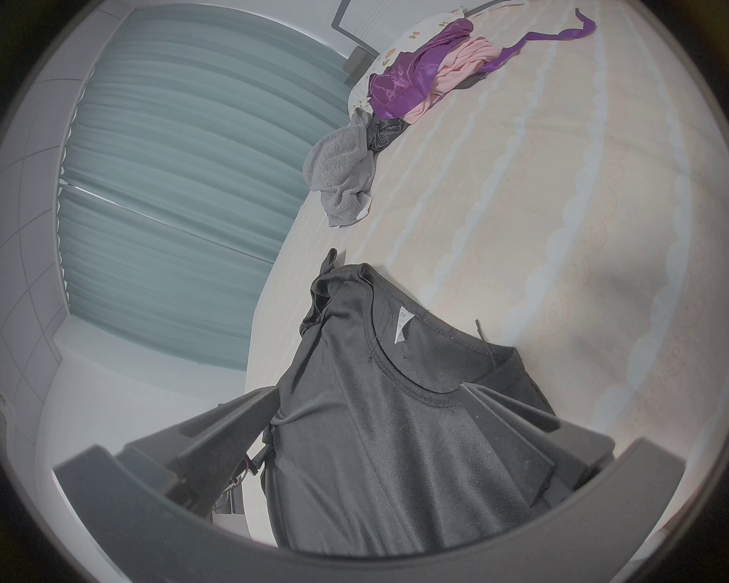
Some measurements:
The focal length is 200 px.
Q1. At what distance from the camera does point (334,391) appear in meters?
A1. Measured from the camera, point (334,391) is 0.238 m away.

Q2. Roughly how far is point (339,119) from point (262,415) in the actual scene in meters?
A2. The real-world distance between point (339,119) and point (262,415) is approximately 1.718 m.

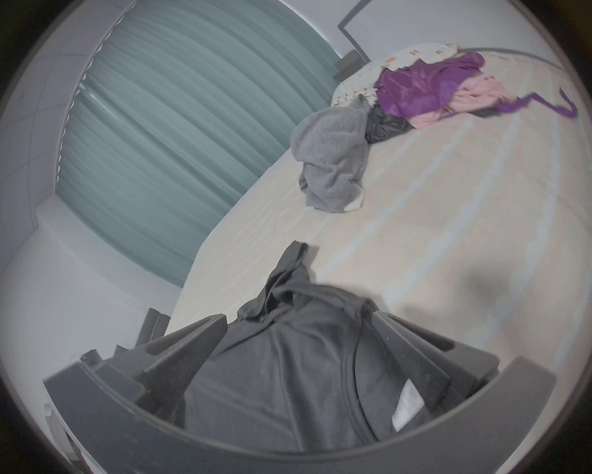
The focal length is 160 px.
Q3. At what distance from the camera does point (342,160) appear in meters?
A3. Measured from the camera, point (342,160) is 0.239 m away.

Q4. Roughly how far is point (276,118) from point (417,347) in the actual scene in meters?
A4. The real-world distance between point (276,118) and point (417,347) is approximately 1.517 m.

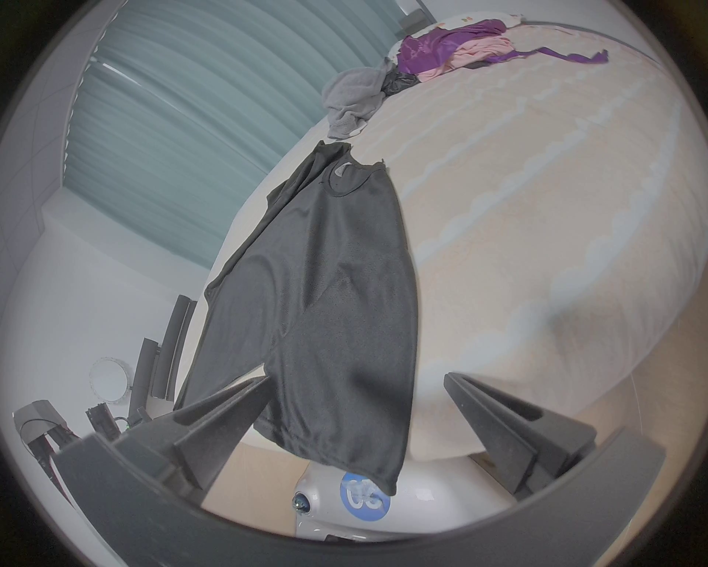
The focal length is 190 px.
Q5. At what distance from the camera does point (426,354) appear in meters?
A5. Measured from the camera, point (426,354) is 0.101 m away.

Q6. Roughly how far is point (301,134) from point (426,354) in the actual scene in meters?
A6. The real-world distance between point (301,134) and point (426,354) is approximately 1.761 m.

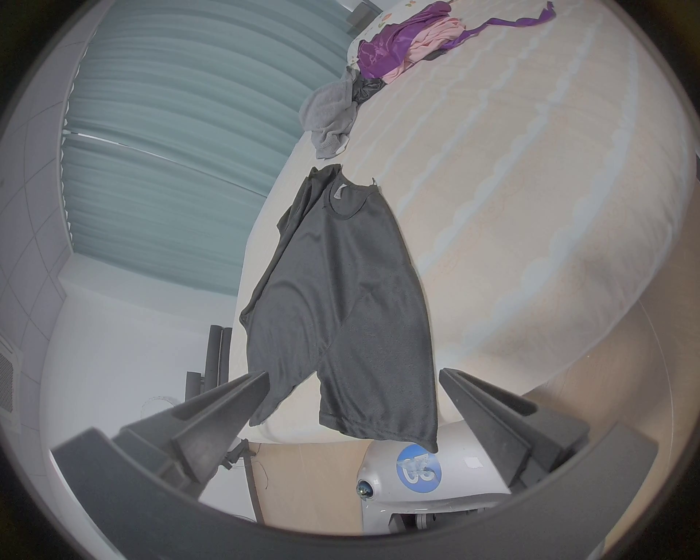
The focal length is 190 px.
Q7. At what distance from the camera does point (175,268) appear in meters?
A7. Measured from the camera, point (175,268) is 1.850 m away.

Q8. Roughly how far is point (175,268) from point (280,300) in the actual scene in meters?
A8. The real-world distance between point (175,268) and point (280,300) is approximately 2.486 m.

